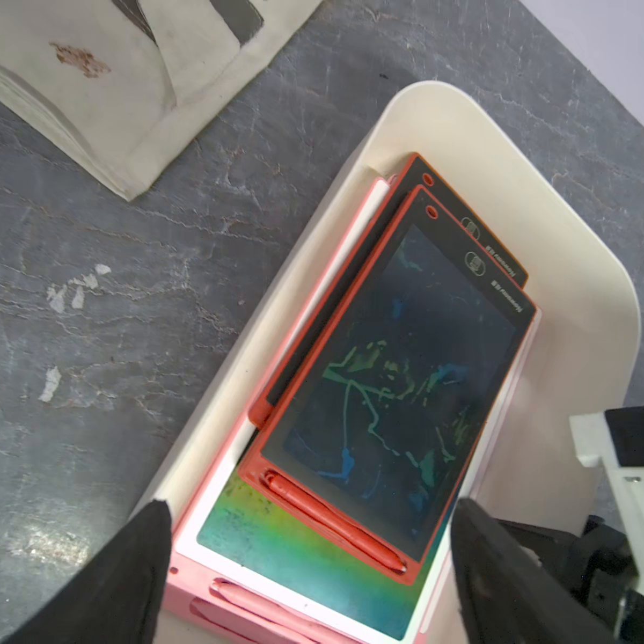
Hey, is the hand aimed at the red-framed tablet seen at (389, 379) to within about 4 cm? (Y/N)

N

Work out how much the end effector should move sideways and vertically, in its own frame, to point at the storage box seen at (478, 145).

right by 11.5 cm / up by 7.6 cm

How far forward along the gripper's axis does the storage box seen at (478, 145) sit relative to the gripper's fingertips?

about 19.3 cm

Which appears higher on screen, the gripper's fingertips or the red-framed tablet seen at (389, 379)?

the red-framed tablet seen at (389, 379)

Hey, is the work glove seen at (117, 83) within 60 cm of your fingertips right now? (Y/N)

Y

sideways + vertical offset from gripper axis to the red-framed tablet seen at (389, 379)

right by 5.4 cm / down by 4.4 cm

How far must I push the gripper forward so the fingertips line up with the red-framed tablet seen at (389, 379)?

about 11.9 cm

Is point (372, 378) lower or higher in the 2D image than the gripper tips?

higher

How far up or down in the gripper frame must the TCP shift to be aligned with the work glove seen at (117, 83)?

up by 10.8 cm

